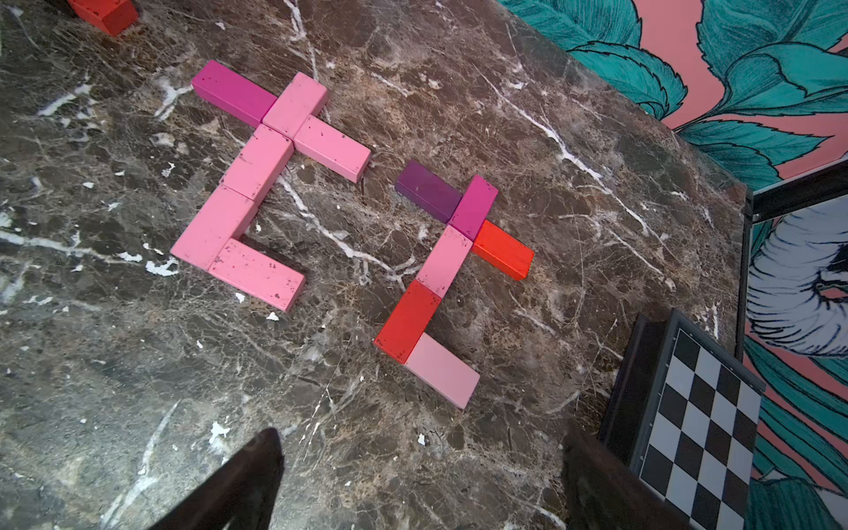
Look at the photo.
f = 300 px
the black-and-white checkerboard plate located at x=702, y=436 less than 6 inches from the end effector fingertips No.
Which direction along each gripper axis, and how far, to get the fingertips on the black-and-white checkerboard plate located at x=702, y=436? 10.1 inches to the right, 6.3 inches down and 4.8 inches forward.
